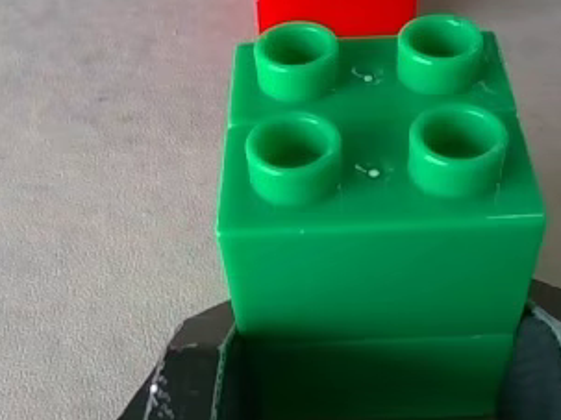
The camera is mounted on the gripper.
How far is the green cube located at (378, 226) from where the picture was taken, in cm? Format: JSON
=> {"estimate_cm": 7.3}
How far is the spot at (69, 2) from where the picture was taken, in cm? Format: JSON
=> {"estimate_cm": 17.7}
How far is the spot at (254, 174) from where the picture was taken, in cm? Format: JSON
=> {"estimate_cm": 7.7}
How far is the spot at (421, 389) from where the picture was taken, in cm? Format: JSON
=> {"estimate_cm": 9.1}
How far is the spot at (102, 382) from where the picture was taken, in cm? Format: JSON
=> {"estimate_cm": 10.2}
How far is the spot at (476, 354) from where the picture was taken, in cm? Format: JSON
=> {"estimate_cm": 8.6}
